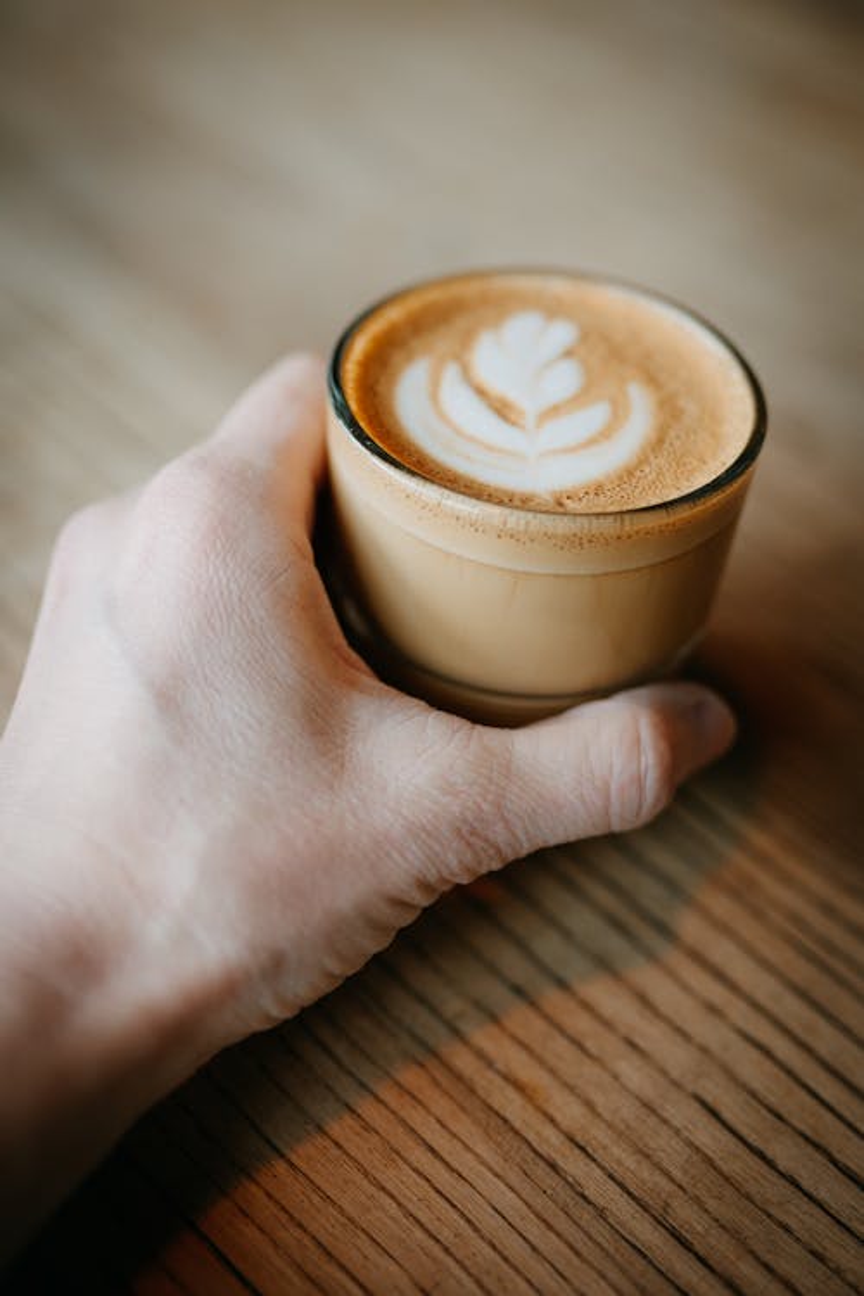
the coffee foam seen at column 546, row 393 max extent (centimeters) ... 8.6
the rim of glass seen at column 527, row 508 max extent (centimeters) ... 8.3
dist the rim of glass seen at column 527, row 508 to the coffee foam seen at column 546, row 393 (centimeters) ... 4.8
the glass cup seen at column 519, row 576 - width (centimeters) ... 8.4
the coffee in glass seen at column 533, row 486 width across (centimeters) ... 8.4
